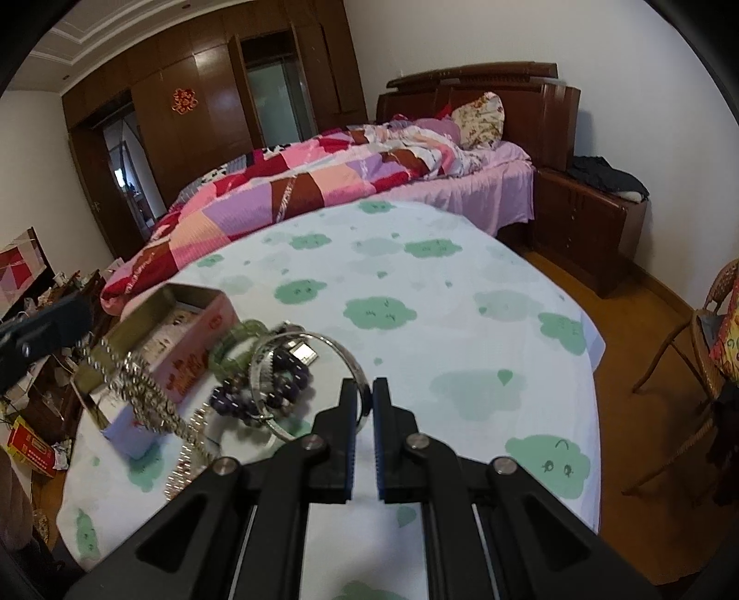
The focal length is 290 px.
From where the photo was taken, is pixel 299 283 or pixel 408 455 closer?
pixel 408 455

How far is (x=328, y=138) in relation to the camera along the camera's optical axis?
122.4 centimetres

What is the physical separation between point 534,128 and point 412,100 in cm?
126.4

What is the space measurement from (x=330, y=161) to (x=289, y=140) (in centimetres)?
308.3

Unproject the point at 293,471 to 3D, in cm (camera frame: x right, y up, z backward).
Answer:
(-1.8, -4.2, -6.6)

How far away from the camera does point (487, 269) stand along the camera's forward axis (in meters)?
0.283

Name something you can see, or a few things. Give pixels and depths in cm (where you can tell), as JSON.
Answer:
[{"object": "silvery chain", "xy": [139, 388]}, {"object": "round table", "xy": [462, 286], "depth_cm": 27.2}, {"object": "thin silver bangle", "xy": [340, 351]}, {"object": "nightstand", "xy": [587, 226], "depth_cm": 91.0}]

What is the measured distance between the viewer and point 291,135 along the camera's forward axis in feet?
11.008

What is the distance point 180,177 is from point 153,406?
3.462 metres

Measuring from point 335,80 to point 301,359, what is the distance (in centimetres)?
361.3

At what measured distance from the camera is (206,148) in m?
2.427

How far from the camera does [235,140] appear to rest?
99.66 inches

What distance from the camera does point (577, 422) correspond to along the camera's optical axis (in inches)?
5.46

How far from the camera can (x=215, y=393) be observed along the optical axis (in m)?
0.198

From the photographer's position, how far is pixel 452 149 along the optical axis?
1030 millimetres

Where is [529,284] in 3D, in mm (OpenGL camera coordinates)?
(172, 32, -251)

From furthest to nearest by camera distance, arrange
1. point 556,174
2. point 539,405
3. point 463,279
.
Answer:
point 556,174 > point 463,279 > point 539,405

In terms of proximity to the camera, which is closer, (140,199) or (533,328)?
(533,328)
